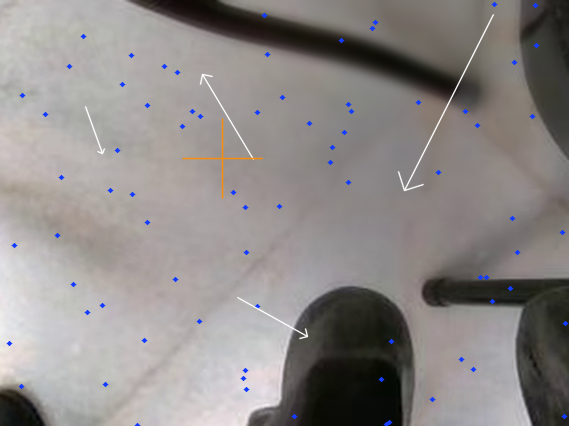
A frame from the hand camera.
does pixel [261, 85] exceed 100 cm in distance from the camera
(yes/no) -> no
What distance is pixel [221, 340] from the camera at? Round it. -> 65 cm
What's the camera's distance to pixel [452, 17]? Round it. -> 65 cm
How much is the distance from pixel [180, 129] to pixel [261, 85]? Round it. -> 8 cm
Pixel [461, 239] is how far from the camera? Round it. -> 63 cm
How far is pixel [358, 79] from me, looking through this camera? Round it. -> 66 cm
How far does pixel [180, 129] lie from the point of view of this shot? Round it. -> 67 cm
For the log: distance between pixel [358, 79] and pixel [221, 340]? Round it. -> 26 cm
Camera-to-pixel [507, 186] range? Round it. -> 63 cm
